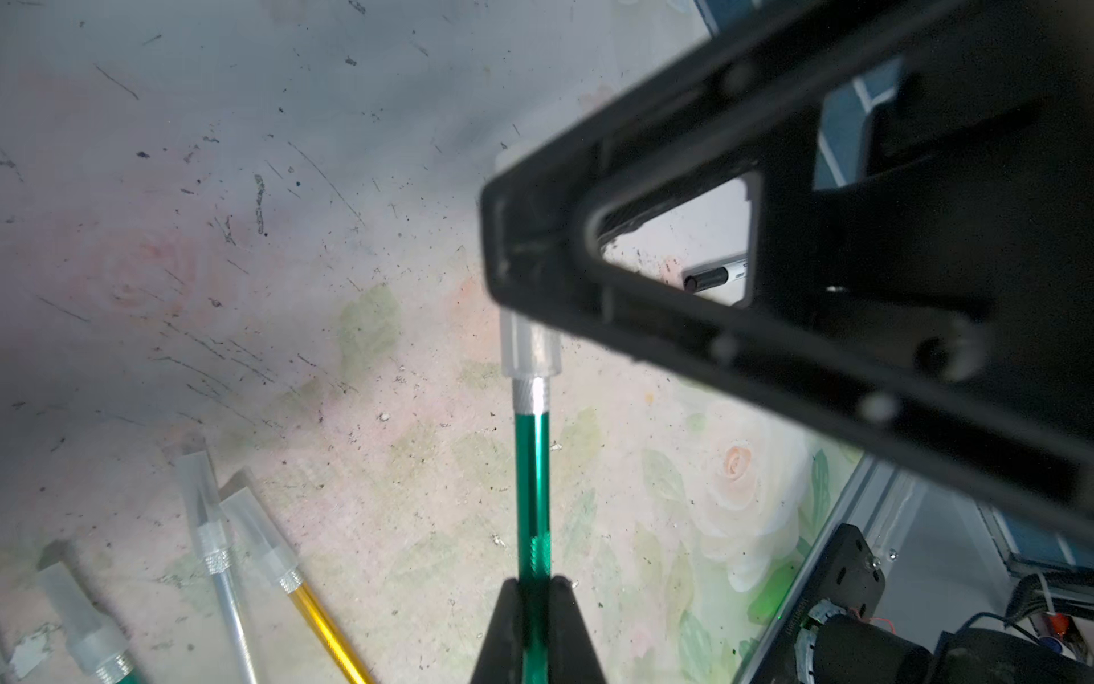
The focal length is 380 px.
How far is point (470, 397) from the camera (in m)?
0.212
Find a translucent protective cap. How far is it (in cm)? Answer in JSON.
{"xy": [271, 552], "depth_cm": 16.4}
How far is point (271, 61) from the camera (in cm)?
18.6
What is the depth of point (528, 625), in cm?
8.3
